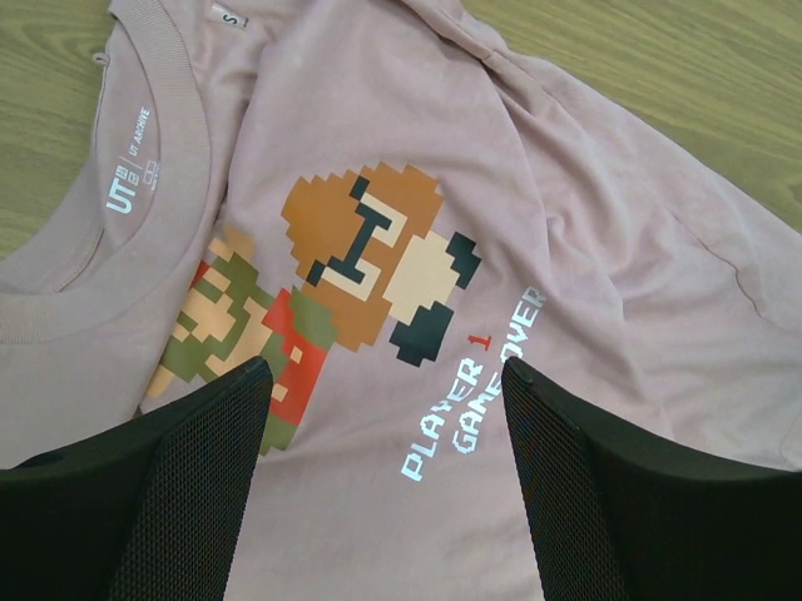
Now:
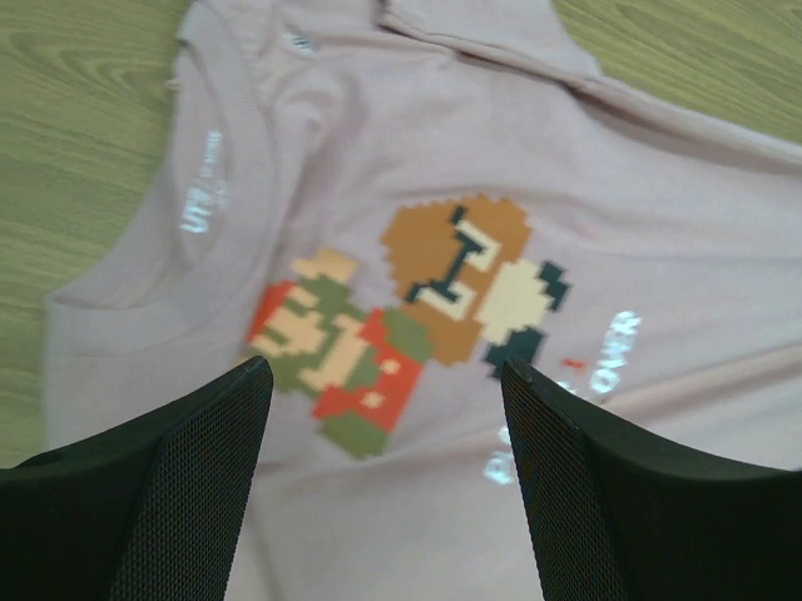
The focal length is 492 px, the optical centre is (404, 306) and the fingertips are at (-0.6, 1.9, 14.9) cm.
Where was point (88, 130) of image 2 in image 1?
[57, 109]
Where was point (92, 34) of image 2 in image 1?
[55, 7]
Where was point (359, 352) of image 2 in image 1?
[265, 339]
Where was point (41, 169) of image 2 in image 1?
[9, 150]
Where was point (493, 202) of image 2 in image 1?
[396, 170]
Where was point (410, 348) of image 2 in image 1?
[315, 333]
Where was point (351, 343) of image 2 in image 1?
[258, 329]
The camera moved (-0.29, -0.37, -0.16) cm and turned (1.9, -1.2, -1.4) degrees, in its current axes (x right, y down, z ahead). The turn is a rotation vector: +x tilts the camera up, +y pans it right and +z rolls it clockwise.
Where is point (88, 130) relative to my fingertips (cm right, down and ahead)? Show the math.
In image 1: (57, 109)
Lens distortion: small
With the camera's turn undone = (57, 109) rotated by (-1.9, 1.2, 1.4) degrees = (81, 122)
Disparity in y = 122 - 130 = -8 px, too small to triangulate
Estimated depth: about 24.2 cm
Right of the camera: about -15.8 cm
Down from the camera: about -8.8 cm
From the fingertips = (right, down, depth) - fingertips = (-15.8, -8.8, 24.2) - (-0.6, 1.9, 14.9) = (-15.2, -10.7, 9.3) cm
Is that point where the fingertips would close? no
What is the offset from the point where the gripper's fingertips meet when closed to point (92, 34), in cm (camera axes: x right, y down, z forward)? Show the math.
In image 1: (55, 7)
Lens distortion: small
With the camera's turn undone = (55, 7) rotated by (-1.9, 1.2, 1.4) degrees = (84, 25)
Disparity in y = 25 - 34 = -9 px, too small to triangulate
Estimated depth: about 24.7 cm
Right of the camera: about -15.9 cm
Down from the camera: about -13.9 cm
From the fingertips = (right, down, depth) - fingertips = (-15.9, -13.9, 24.7) - (-0.6, 1.9, 14.9) = (-15.3, -15.8, 9.8) cm
Is that point where the fingertips would close? no
